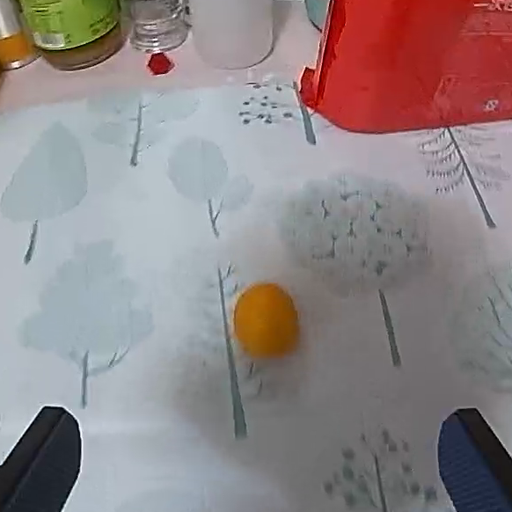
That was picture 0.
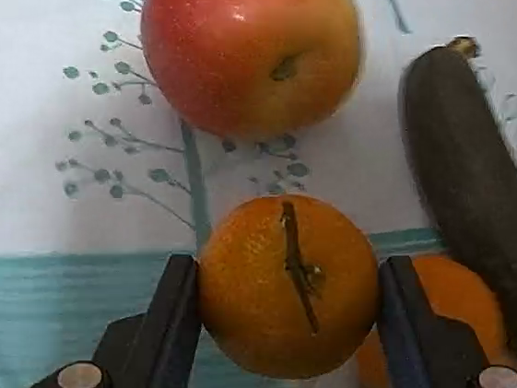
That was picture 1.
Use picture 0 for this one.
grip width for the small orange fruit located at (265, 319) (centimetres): 3.3
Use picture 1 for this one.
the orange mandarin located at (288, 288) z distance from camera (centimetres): 9.9
